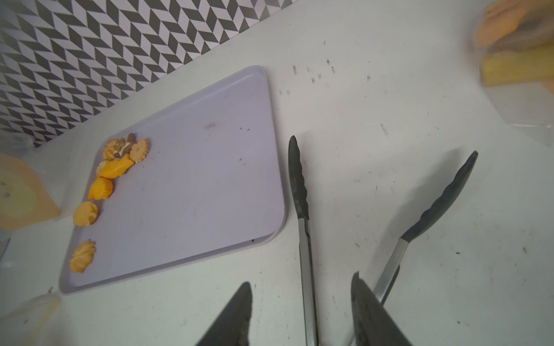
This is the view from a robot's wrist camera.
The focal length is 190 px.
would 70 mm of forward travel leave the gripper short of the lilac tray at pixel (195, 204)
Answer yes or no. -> yes
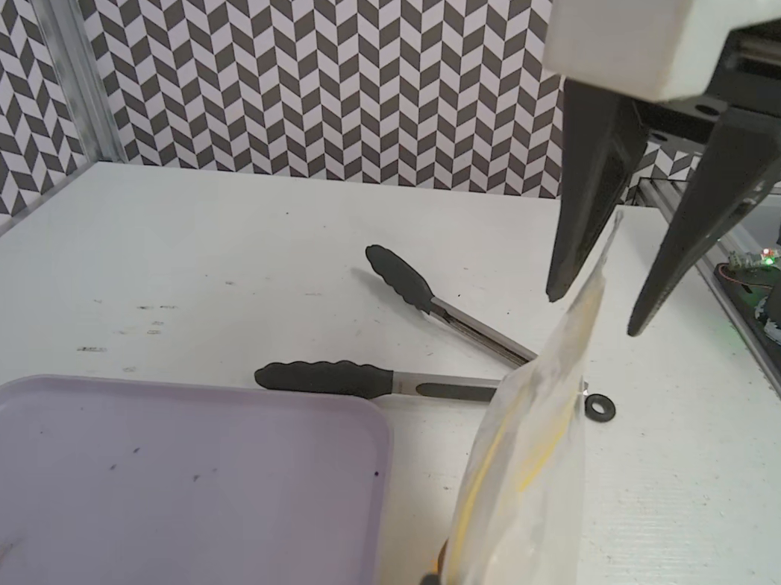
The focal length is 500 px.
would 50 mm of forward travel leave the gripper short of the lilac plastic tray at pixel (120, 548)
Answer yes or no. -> yes
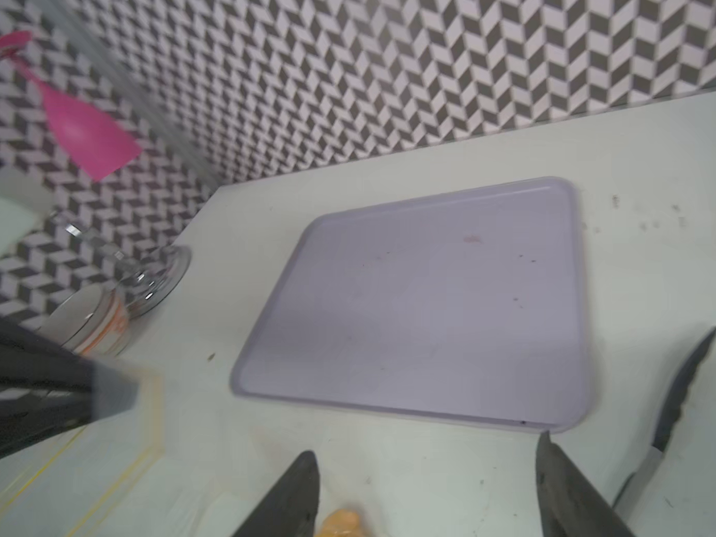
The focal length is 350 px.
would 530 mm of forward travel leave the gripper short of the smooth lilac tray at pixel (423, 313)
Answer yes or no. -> no
